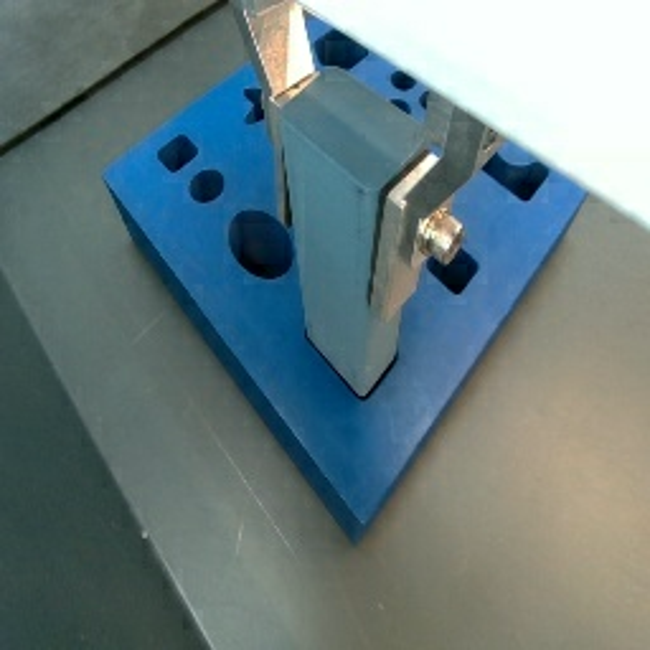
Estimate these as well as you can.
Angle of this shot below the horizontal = 58 degrees
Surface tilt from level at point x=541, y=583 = 0 degrees
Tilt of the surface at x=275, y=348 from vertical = 89 degrees
